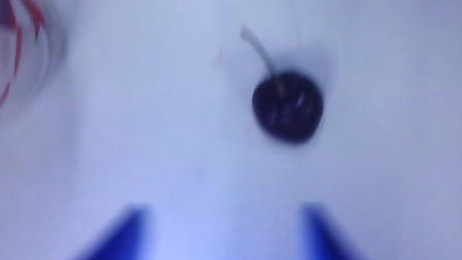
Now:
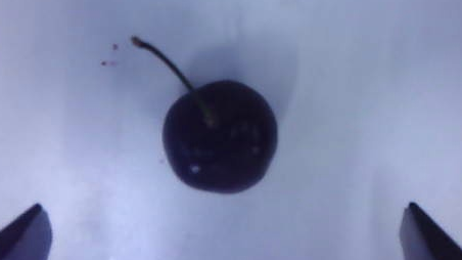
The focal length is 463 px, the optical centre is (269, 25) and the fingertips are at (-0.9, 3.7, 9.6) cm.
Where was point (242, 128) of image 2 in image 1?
[302, 98]
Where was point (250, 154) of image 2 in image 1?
[306, 114]
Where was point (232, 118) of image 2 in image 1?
[296, 88]
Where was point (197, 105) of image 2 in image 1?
[275, 82]
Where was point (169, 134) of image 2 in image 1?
[256, 100]
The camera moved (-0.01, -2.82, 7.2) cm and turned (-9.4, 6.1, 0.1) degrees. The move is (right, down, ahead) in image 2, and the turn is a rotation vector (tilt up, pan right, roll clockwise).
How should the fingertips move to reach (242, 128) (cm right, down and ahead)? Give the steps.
In image 1: (302, 98)
Lens distortion: small
With the camera's turn undone = (302, 98) rotated by (9.4, -6.1, -0.1) degrees = (252, 21)
Shift in y = 21 - 128 = -107 px
Pixels from centre = 21 - 25 = -4 px
Depth = (focal length * move down - pixels from centre * move ahead) / shift = (463 * (-2.82) - (-4) * 7.2) / (-107) = (-1305.66 - (-28.8)) / (-107) = -1276.86 / (-107) = 11.9 cm
Right of the camera = (x - centre x) * depth / focal length = (242 - 269) * 11.9 / 463 = -0.7 cm
Down from the camera = (y - centre y) * depth / focal length = (128 - 25) * 11.9 / 463 = 2.6 cm
Offset = (right, down, depth) - fingertips = (-0.7, 2.6, 11.9) - (-0.9, 3.7, 9.6) = (0.2, -1.1, 2.3) cm
Is that point where the fingertips would close? no
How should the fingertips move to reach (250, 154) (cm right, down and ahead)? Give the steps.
In image 1: (306, 114)
Lens distortion: small
With the camera's turn undone = (306, 114) rotated by (9.4, -6.1, -0.1) degrees = (256, 37)
Shift in y = 37 - 154 = -117 px
Pixels from centre = 37 - 25 = 12 px
Depth = (focal length * move down - pixels from centre * move ahead) / shift = (463 * (-2.82) - 12 * 7.2) / (-117) = (-1305.66 - 86.4) / (-117) = -1392.06 / (-117) = 11.9 cm
Right of the camera = (x - centre x) * depth / focal length = (250 - 269) * 11.9 / 463 = -0.5 cm
Down from the camera = (y - centre y) * depth / focal length = (154 - 25) * 11.9 / 463 = 3.3 cm
Offset = (right, down, depth) - fingertips = (-0.5, 3.3, 11.9) - (-0.9, 3.7, 9.6) = (0.4, -0.4, 2.3) cm
Is that point where the fingertips would close? no
